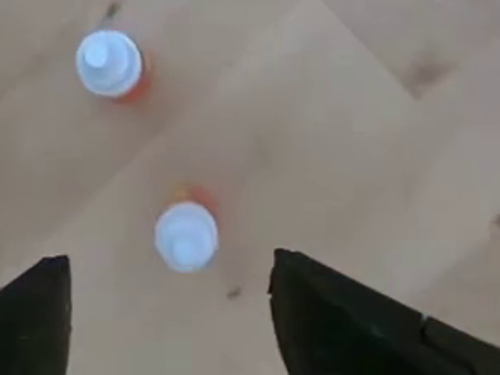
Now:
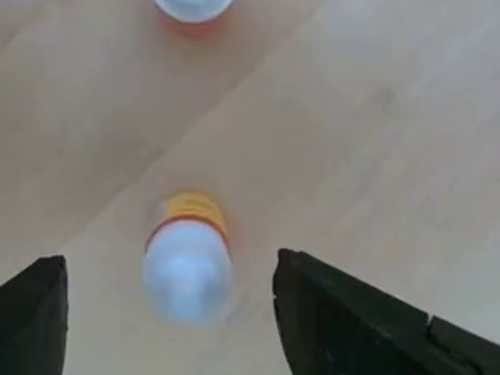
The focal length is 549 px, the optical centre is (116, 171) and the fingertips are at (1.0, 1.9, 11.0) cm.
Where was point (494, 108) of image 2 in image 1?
[342, 158]
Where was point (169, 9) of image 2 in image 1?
[92, 88]
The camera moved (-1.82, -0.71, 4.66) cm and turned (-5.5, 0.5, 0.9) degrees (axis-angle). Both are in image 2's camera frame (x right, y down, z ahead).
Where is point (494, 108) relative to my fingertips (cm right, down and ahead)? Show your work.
Match in image 1: (342, 158)
Lens distortion: small
With the camera's turn undone = (342, 158) rotated by (5.5, -0.5, -0.9) degrees = (337, 102)
Parallax in x = 337 - 494 = -157 px
Pixels from centre = 337 - 116 = 221 px
Depth = (focal length * move right - pixels from centre * move ahead) / parallax = (549 * (-1.82) - 221 * 4.66) / (-157) = (-999.18 - 1029.86) / (-157) = -2029.04 / (-157) = 12.9 cm
Right of the camera = (x - centre x) * depth / focal length = (494 - 116) * 12.9 / 549 = 8.9 cm
Down from the camera = (y - centre y) * depth / focal length = (108 - 171) * 12.9 / 549 = -1.5 cm
Offset = (right, down, depth) - fingertips = (8.9, -1.5, 12.9) - (1.0, 1.9, 11.0) = (7.9, -3.4, 1.9) cm
Between the fingers? no
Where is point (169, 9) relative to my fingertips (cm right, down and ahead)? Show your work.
Match in image 1: (92, 88)
Lens distortion: small
With the camera's turn undone = (92, 88) rotated by (5.5, -0.5, -0.9) degrees = (85, 34)
Parallax in x = 85 - 169 = -84 px
Pixels from centre = 85 - 116 = -31 px
Depth = (focal length * move right - pixels from centre * move ahead) / parallax = (549 * (-1.82) - (-31) * 4.66) / (-84) = (-999.18 - (-144.46)) / (-84) = -854.72 / (-84) = 10.2 cm
Right of the camera = (x - centre x) * depth / focal length = (169 - 116) * 10.2 / 549 = 1.0 cm
Down from the camera = (y - centre y) * depth / focal length = (9 - 171) * 10.2 / 549 = -3.0 cm
Offset = (right, down, depth) - fingertips = (1.0, -3.0, 10.2) - (1.0, 1.9, 11.0) = (0.0, -4.9, -0.8) cm
Between the fingers? no
